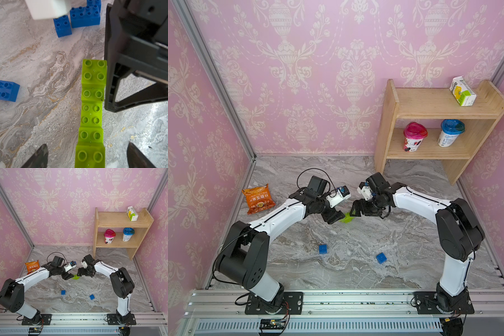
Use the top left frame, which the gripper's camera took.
1. Is the green lego at (x=92, y=117) within a radius of 80 millimetres around the gripper fingertips?
yes
